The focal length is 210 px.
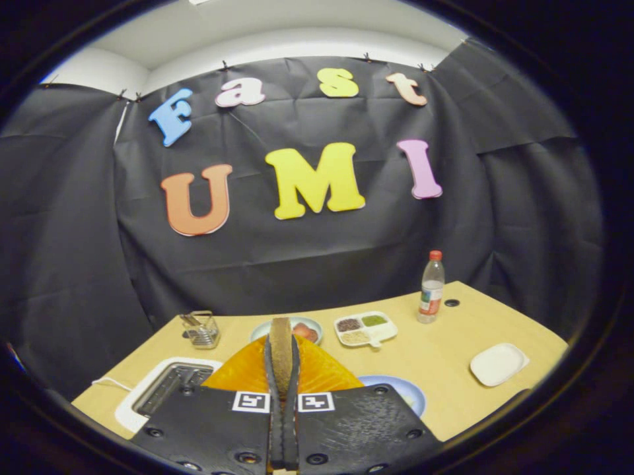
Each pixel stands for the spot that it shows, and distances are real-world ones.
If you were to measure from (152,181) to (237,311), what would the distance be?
774mm

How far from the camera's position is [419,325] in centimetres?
51.3

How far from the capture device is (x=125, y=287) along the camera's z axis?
1.968 feet

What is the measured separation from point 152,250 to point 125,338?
0.489 m

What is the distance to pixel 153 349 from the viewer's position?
0.406 m

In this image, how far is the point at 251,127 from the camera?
77.0 centimetres

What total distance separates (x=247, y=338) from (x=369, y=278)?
0.547 metres

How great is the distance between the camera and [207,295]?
75.5 centimetres

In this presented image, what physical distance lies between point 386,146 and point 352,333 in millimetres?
853

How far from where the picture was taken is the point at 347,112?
2.627ft

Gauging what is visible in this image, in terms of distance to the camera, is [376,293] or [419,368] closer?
[419,368]

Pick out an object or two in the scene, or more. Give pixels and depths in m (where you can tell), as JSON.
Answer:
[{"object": "small wire holder", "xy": [201, 330]}, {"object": "red cap", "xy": [436, 256], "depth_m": 0.492}, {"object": "blue plate", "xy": [402, 390]}, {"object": "white tray", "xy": [498, 363]}, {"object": "light wooden table", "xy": [443, 343], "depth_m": 0.391}, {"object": "white toaster", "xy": [162, 389]}]

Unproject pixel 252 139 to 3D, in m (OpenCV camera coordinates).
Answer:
(-0.258, -0.478, 0.777)

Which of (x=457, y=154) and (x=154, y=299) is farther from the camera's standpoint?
(x=457, y=154)

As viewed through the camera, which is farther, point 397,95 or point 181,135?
point 397,95

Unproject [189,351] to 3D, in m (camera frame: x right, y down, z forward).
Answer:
(-0.348, 0.377, 0.435)

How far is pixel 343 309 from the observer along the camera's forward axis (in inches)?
28.22

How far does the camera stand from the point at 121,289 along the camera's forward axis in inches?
22.71
